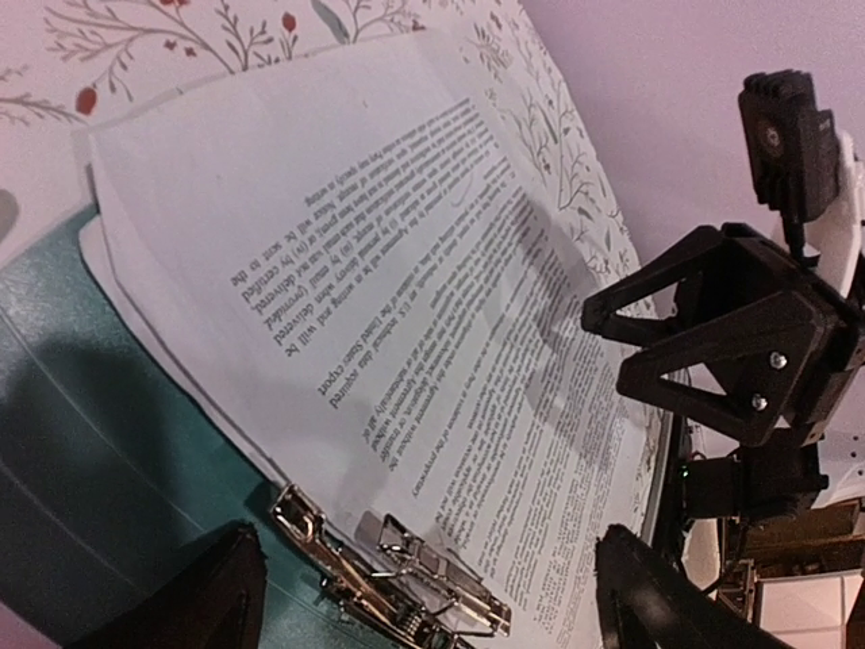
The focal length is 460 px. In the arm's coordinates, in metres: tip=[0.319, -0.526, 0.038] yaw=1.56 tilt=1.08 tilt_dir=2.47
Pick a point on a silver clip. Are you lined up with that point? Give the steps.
Silver clip: pixel (419, 588)
Where the gripper would land if lowered vertically: (358, 543)
Gap right in the picture ≈ 0.023 m
Gap up in the picture ≈ -0.017 m
Picture right, in the arm's axes = (cos(yaw), sin(yaw)) = (cos(1.56), sin(1.56)) = (0.011, 1.000)
Picture up, in the arm's axes = (-sin(yaw), cos(yaw)) = (-1.000, 0.011)
Move = gap right · picture right + gap up · picture up = 0.023 · (0.011, 1.000) + (-0.017) · (-1.000, 0.011) = (0.017, 0.023) m
Target = tip + move = (0.319, -0.526) + (0.017, 0.023) = (0.336, -0.503) m
Distance to move = √(0.017² + 0.023²) = 0.029 m
Lined up (within 0.02 m)? 0.029 ≥ 0.02, so no
